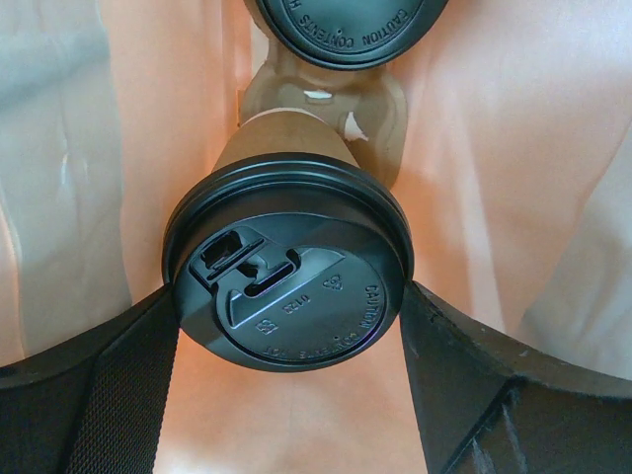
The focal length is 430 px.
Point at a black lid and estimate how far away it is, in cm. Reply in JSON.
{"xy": [288, 254], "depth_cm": 12.9}
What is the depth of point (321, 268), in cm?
13.3
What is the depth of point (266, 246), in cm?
12.6
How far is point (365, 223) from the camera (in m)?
0.127
